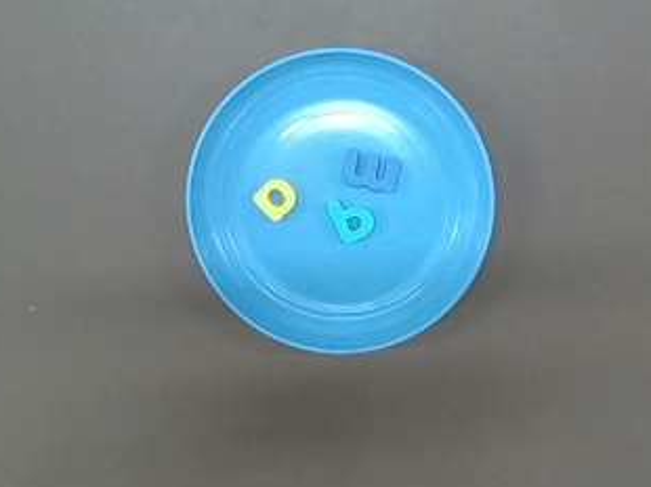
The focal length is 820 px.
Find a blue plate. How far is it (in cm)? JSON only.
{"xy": [332, 301], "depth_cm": 54.9}
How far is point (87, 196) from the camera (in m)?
0.54
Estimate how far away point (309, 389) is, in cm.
56.8
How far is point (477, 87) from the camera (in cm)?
53.8
